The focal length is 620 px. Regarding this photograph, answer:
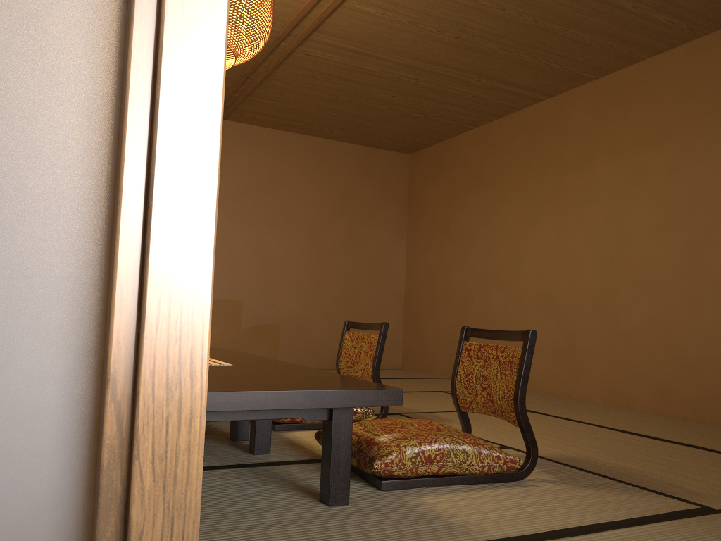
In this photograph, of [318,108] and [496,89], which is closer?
[496,89]

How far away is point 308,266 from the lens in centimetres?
667

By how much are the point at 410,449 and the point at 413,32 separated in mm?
3109

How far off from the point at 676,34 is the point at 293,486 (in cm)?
382

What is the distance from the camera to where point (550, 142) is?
5268 millimetres

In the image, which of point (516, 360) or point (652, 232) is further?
point (652, 232)

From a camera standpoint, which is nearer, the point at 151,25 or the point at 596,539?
the point at 151,25

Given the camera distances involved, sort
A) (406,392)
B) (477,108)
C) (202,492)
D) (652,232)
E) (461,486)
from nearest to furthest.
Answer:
(202,492), (461,486), (652,232), (406,392), (477,108)

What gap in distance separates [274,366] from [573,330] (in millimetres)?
3191

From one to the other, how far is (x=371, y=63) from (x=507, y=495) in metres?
3.62

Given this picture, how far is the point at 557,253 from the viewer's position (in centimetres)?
512

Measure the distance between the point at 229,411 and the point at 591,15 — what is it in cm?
345

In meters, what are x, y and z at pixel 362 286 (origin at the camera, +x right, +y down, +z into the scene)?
(0.02, 0.04, 6.96)

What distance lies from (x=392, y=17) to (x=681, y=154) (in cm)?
212

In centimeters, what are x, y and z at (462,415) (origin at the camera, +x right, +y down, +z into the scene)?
(44, 57, 267)

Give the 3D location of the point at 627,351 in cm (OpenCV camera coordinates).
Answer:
(190, 49, 445)

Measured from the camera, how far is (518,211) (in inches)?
219

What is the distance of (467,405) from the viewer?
8.57ft

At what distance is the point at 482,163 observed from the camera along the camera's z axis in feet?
19.9

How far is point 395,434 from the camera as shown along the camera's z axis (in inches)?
86.3

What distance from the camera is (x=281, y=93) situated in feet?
18.0

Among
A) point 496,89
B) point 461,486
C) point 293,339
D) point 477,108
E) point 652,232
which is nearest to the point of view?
point 461,486

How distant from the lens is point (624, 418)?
399 cm
